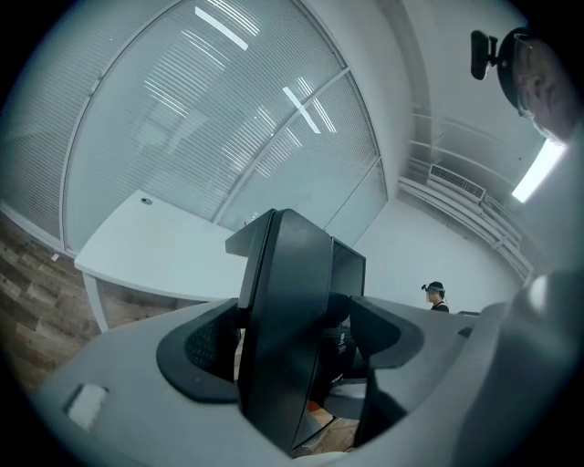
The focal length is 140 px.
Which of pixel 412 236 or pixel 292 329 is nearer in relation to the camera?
pixel 292 329

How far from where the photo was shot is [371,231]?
7.417ft

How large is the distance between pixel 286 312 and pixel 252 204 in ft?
3.23

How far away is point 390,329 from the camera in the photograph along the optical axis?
0.06 metres

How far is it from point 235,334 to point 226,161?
89.9 cm

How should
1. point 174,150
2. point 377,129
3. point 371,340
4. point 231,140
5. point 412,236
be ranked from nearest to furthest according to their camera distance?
point 371,340 → point 174,150 → point 231,140 → point 377,129 → point 412,236

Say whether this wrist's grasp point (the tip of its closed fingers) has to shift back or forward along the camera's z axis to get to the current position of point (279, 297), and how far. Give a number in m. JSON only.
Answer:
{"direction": "back", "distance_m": 0.025}

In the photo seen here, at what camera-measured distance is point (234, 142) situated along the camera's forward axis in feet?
2.28

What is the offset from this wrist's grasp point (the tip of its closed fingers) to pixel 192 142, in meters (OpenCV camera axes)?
(-0.550, -0.545, 0.461)

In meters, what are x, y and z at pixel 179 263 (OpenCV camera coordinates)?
(-0.419, 0.112, 0.418)

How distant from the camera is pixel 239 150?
2.420ft

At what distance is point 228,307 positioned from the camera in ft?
0.26

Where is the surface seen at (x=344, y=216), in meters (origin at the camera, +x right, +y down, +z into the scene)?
(0.660, -0.209, 1.694)

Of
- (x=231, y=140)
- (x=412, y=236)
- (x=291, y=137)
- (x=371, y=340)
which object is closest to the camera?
(x=371, y=340)

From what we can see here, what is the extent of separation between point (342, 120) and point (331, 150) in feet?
0.98

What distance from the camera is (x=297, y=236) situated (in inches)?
3.96

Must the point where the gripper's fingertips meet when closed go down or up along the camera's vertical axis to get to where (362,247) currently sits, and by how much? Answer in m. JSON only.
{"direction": "down", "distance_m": 0.202}

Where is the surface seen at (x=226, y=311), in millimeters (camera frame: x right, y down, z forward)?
(-42, 50, 76)

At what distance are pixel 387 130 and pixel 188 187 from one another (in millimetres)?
2125

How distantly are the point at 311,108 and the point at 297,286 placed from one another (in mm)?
1182

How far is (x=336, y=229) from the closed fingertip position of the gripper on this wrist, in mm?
1723

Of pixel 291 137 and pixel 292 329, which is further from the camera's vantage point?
pixel 291 137

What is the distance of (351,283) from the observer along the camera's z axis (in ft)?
0.41

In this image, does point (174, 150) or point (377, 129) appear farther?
point (377, 129)

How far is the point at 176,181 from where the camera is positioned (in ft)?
2.05

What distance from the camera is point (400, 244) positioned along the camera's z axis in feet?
6.59

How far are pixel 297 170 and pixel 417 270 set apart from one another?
2.41 meters
